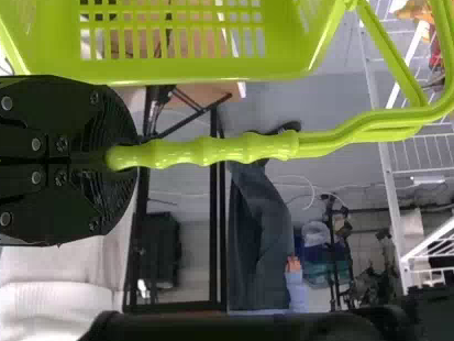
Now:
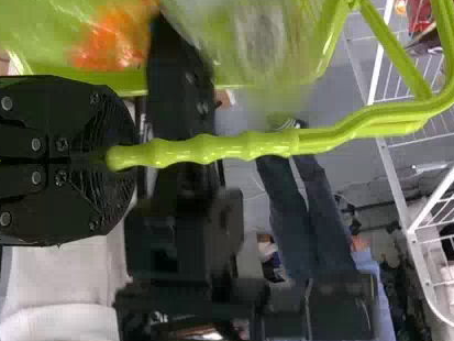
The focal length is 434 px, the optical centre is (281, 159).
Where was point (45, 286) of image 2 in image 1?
[38, 261]
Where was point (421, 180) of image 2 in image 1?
[417, 192]
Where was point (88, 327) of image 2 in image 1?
[76, 306]
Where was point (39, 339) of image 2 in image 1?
[25, 315]
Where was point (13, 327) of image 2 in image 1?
[1, 300]
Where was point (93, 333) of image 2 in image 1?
[80, 313]
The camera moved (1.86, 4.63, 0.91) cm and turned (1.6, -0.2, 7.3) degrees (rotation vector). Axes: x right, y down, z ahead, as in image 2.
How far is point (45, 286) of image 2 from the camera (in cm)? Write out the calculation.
Match in image 1: (38, 261)
Lens distortion: small
With the camera's turn undone = (38, 261) rotated by (-1.6, 0.2, -7.3) degrees = (54, 304)
Shift in y = 304 - 286 = 18 px
Pixels from centre = 304 - 159 = 145 px
Depth = (focal length * move down - pixels from centre * move ahead) / shift = (434 * 4.63 - 145 * 0.91) / 18 = (2009.42 - 131.95) / 18 = 1877.47 / 18 = 104.3 cm
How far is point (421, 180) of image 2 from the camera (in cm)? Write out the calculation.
Match in image 1: (417, 192)
Lens distortion: small
With the camera's turn undone = (417, 192) rotated by (-1.6, 0.2, -7.3) degrees = (423, 187)
Shift in y = 187 - 180 = 7 px, too small to triangulate
Depth ~ 346.9 cm
